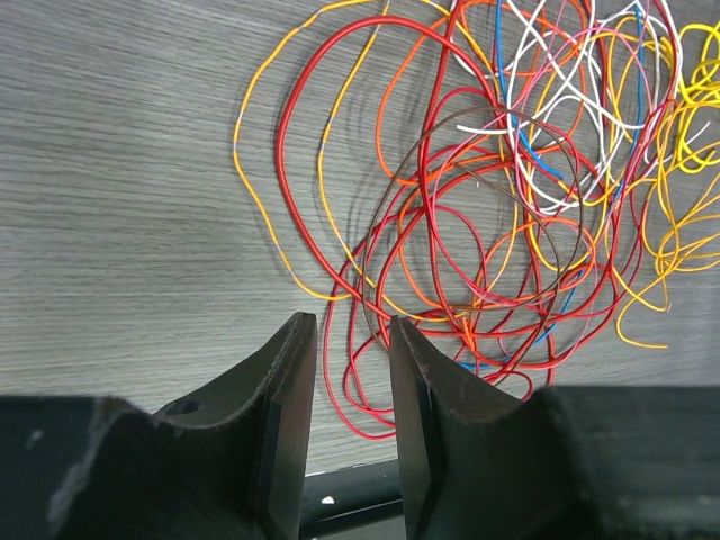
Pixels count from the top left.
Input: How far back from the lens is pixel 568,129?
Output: around 281 mm
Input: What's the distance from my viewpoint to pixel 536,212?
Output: around 268 mm
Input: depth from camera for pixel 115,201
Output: around 176 mm
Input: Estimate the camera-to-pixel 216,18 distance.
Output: around 179 mm
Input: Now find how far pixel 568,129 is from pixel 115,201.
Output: around 262 mm
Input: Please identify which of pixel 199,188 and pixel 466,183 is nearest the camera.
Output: pixel 199,188
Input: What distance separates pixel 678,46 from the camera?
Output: around 288 mm
